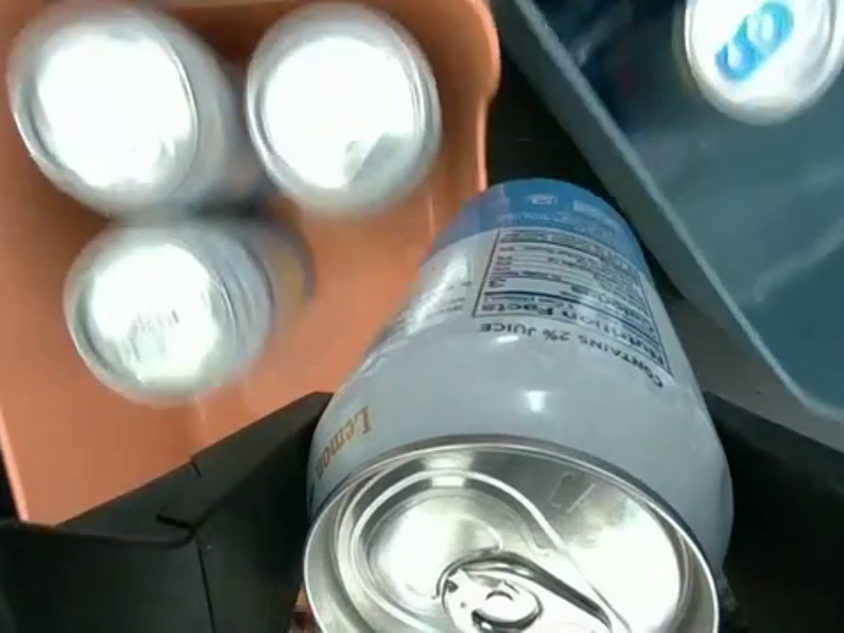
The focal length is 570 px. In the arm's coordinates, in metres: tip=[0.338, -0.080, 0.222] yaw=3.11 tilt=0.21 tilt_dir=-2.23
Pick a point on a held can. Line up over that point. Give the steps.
Held can: pixel (526, 405)
Where the gripper would land: (504, 421)
Error right in the picture ≈ -0.005 m, after correcting for the viewing angle (in raw pixels, the point is right of the landing spot)
Error up in the picture ≈ 0.016 m
Picture right, in the arm's axes = (cos(yaw), sin(yaw)) = (cos(3.11), sin(3.11)) = (-1.000, 0.032)
Picture up, in the arm's axes = (-sin(yaw), cos(yaw)) = (-0.032, -1.000)
Move = error right × picture right + error up × picture up = -0.005 × (-1.000, 0.032) + 0.016 × (-0.032, -1.000) = (0.004, -0.016) m
Goal = tip + move = (0.338, -0.080) + (0.004, -0.016) = (0.342, -0.096) m
Distance to move = √(0.004² + (-0.016)²) = 0.016 m
Lined up before moving (within 0.02 m)? 0.016 < 0.02, so yes
